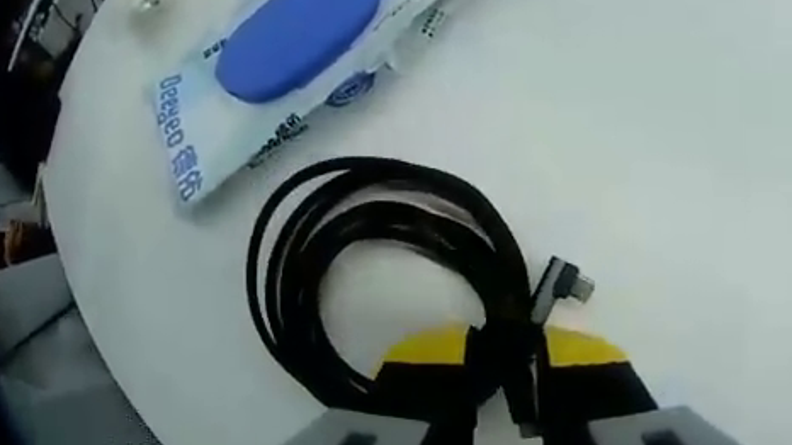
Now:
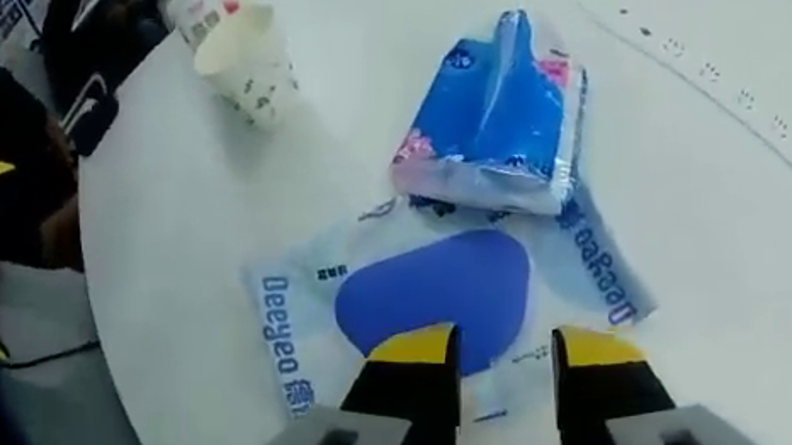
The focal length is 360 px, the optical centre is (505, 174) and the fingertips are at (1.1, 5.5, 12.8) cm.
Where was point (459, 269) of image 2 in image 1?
out of view
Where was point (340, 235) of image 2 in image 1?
[223, 18]
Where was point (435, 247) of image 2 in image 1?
out of view
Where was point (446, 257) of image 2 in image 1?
out of view
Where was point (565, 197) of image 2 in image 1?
out of view
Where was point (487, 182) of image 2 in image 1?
out of view
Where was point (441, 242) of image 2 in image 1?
out of view
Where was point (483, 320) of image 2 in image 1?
[342, 13]
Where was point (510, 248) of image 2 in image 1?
out of view
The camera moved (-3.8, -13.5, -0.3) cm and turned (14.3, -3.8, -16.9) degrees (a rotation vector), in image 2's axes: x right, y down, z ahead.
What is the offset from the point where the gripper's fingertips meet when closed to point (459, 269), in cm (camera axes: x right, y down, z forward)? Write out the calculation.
In image 1: out of view, so can't triangulate
Estimated depth ≈ 18.5 cm
Right of the camera = (x - centre x) · depth / focal length = (459 - 505) · 18.5 / 360 = -2.4 cm
Down from the camera = (y - centre y) · depth / focal length = (269 - 174) · 18.5 / 360 = 4.9 cm
Offset = (right, down, depth) - fingertips = (-2.4, 4.9, 18.5) - (1.1, 5.5, 12.8) = (-3.5, -0.6, 5.7) cm
Between the fingers? no
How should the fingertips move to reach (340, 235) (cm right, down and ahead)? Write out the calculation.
In image 1: (223, 18)
Lens distortion: too large to triangulate
Estimated depth ≈ 19.7 cm
Right of the camera ≈ -9.9 cm
Down from the camera ≈ 3.7 cm
Offset = (right, down, depth) - fingertips = (-9.9, 3.7, 19.7) - (1.1, 5.5, 12.8) = (-11.0, -1.8, 6.9) cm
Between the fingers? no
